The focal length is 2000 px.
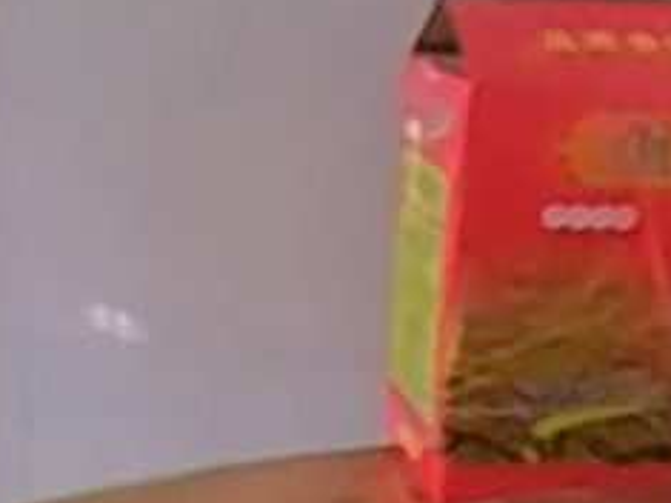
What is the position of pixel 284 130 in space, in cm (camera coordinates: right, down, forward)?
(-4.7, -10.9, 180.6)

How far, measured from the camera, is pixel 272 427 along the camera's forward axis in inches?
72.65

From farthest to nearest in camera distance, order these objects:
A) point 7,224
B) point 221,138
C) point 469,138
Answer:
point 221,138 → point 7,224 → point 469,138

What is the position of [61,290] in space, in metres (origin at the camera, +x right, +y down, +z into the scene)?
(-0.226, 0.031, 1.637)

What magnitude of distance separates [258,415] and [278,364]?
52 millimetres

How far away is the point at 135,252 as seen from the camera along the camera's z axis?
170.9 centimetres

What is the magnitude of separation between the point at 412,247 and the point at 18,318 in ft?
1.306

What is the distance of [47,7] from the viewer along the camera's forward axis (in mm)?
1558

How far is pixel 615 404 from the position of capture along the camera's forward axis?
50.74 inches

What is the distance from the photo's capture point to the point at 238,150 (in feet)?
5.802

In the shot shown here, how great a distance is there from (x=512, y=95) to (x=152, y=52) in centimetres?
50.0

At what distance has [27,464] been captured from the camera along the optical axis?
5.360ft

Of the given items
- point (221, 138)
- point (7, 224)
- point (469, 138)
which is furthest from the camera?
point (221, 138)

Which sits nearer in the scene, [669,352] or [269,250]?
[669,352]

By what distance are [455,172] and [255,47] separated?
53.9 centimetres

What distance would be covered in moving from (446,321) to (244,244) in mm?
545

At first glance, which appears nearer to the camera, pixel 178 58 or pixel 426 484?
pixel 426 484

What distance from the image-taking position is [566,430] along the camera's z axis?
129.1 cm

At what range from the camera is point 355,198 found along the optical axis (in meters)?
1.874

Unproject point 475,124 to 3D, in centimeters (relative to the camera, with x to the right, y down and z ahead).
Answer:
(8.5, -7.7, 124.1)

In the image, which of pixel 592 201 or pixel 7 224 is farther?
pixel 7 224

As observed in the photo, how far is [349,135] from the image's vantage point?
185.8 centimetres

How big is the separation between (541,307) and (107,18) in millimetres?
520
